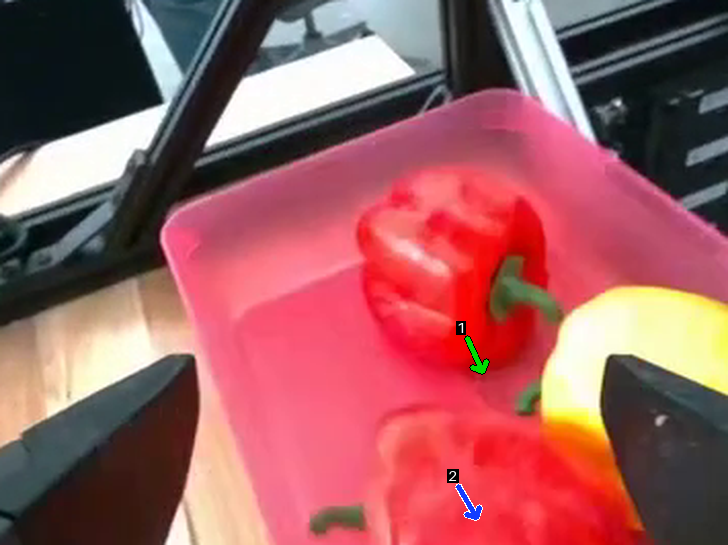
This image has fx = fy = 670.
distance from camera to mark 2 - 18cm
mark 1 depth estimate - 28cm
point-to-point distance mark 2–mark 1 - 11cm
